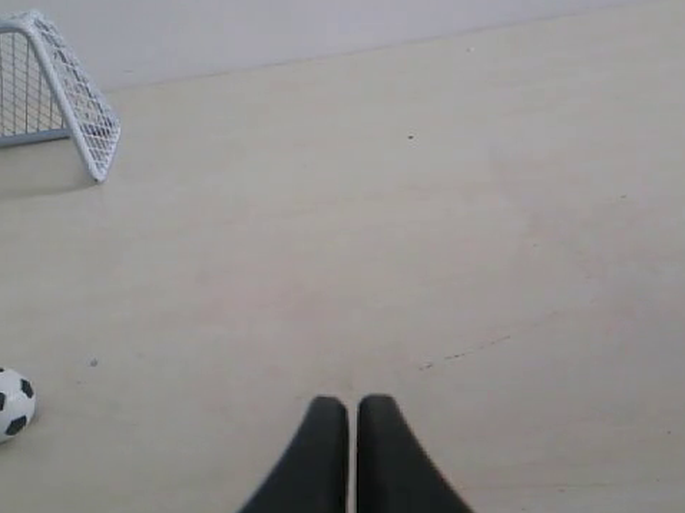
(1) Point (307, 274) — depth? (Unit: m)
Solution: 0.412
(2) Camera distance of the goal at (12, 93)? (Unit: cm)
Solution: 63.6
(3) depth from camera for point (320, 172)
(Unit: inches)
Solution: 19.7
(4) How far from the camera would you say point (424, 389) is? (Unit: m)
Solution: 0.332
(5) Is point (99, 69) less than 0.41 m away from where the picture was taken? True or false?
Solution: False
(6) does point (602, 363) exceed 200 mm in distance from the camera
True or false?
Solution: True
